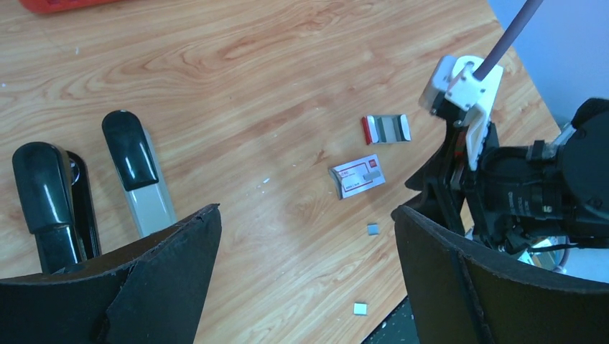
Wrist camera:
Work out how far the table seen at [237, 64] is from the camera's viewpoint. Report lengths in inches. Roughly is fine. 14 inches.
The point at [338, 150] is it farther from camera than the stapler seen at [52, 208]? Yes.
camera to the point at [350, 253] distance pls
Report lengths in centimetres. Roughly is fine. 36 centimetres.
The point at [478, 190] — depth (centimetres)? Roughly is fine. 24 centimetres.
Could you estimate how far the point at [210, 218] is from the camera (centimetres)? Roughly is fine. 13 centimetres.
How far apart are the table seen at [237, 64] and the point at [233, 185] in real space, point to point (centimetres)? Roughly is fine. 14 centimetres.
